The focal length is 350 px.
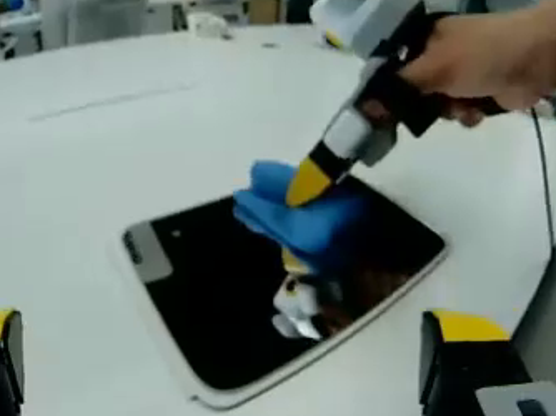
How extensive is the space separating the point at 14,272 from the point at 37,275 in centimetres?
2.1

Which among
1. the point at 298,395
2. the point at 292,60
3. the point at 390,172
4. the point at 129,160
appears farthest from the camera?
the point at 292,60

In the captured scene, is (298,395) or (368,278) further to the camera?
(368,278)

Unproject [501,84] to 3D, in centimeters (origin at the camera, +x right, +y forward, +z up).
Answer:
(14.5, 18.0, 6.9)

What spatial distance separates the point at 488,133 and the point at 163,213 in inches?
20.81

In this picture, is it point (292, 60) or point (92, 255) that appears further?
point (292, 60)

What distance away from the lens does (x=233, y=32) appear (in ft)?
3.566

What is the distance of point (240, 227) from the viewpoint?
278mm

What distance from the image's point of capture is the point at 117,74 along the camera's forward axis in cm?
62.5

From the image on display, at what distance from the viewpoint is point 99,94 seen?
52.1 centimetres

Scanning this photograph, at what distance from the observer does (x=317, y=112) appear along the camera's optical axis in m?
0.508

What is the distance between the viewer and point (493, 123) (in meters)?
0.566

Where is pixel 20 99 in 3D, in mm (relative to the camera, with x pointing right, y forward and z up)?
(-462, 495, 188)

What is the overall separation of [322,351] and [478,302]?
135mm

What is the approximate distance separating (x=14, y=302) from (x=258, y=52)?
2.617 feet

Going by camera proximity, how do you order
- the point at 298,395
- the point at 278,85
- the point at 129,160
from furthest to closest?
the point at 278,85, the point at 129,160, the point at 298,395

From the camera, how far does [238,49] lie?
33.90 inches

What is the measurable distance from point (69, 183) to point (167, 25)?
2.879 meters

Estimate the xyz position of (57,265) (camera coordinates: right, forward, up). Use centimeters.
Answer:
(-15.9, 22.3, -4.8)

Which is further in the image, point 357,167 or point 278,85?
point 278,85

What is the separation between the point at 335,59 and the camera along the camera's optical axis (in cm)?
82.9

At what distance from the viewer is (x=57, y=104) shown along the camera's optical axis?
18.94 inches

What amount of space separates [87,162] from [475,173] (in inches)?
18.19
